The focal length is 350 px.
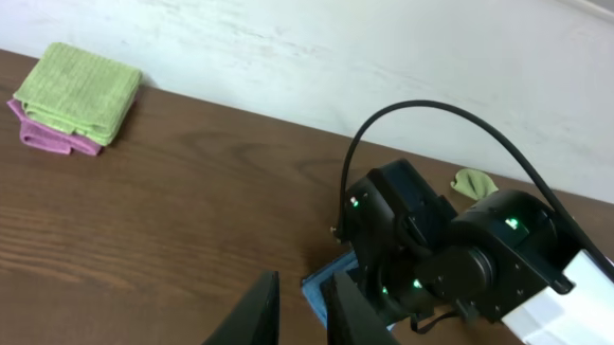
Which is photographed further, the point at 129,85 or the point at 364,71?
the point at 364,71

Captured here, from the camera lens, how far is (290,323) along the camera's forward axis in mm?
465

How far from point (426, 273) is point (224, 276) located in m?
0.310

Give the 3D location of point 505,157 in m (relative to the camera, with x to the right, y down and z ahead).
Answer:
(0.447, -0.035, 0.778)

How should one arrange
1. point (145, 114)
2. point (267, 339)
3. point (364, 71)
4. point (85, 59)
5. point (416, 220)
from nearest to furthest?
point (267, 339), point (416, 220), point (85, 59), point (145, 114), point (364, 71)

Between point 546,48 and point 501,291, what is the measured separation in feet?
1.790

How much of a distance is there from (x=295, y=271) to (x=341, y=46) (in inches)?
14.77

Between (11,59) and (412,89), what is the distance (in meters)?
0.692

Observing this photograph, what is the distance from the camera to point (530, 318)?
202 mm

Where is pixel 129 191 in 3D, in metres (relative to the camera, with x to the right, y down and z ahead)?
(-0.257, 0.027, 0.493)

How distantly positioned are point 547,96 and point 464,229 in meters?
0.584

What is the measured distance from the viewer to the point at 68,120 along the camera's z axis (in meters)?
0.456

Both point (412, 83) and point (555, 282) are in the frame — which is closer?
point (555, 282)

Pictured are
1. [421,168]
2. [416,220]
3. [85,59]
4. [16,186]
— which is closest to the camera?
[416,220]

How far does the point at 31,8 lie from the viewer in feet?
1.726

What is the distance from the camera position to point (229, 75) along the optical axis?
2.038 feet

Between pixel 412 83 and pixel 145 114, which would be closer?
pixel 145 114

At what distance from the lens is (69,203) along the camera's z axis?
0.455 metres

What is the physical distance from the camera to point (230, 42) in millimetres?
575

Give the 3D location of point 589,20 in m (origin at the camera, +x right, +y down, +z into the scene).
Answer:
(0.449, -0.242, 0.546)

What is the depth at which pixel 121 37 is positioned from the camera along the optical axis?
56.5cm

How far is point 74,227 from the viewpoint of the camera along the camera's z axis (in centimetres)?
44.0

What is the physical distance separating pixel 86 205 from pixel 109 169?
64 mm
